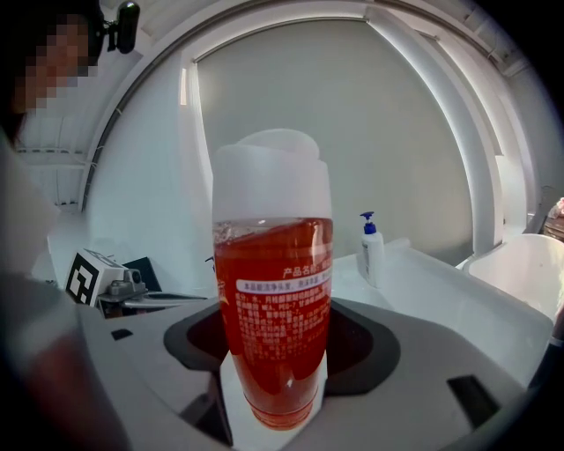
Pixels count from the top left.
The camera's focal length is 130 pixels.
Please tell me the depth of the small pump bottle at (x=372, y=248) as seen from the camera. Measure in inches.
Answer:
approx. 11.4 in
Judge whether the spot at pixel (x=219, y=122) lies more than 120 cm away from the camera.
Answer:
no
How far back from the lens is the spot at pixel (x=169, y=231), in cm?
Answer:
approx. 52.9 cm
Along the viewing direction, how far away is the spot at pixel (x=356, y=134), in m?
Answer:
approx. 0.480 m
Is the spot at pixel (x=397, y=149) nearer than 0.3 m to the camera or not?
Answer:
no
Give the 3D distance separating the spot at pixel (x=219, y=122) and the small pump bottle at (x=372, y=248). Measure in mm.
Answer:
approx. 878 mm
